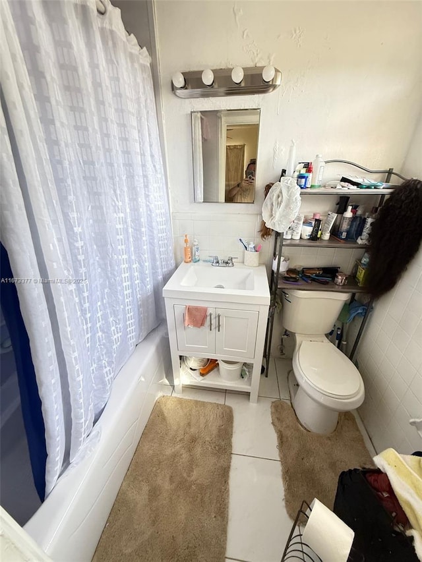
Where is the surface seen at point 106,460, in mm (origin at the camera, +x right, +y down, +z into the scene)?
(-464, 799, 991)

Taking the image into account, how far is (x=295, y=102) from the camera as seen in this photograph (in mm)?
1261

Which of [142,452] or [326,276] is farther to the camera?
[326,276]

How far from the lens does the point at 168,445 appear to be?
132cm

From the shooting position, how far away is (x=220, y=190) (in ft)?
4.82

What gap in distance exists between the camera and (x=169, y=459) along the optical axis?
1.25 m

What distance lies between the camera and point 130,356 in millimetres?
1362

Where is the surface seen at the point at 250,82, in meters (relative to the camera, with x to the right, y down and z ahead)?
(0.22, -1.09, 1.23)

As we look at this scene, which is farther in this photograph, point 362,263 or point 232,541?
point 362,263

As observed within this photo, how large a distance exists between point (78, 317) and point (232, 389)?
1.21m

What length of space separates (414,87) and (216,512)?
2.37 metres

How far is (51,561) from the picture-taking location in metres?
0.50

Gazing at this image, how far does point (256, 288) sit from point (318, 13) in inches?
55.9

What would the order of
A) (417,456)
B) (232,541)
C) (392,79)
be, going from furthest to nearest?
1. (392,79)
2. (232,541)
3. (417,456)

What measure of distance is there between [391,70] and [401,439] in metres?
1.89

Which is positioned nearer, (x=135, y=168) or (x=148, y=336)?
(x=135, y=168)

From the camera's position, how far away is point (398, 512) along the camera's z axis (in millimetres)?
715

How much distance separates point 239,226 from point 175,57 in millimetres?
1020

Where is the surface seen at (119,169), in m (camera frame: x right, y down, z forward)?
(-0.42, -0.51, 1.03)

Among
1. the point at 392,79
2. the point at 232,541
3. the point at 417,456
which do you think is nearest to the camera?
the point at 417,456

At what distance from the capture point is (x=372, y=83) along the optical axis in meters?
1.19

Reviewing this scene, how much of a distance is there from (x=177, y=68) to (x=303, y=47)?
0.69m

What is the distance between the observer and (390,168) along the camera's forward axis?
4.24 ft
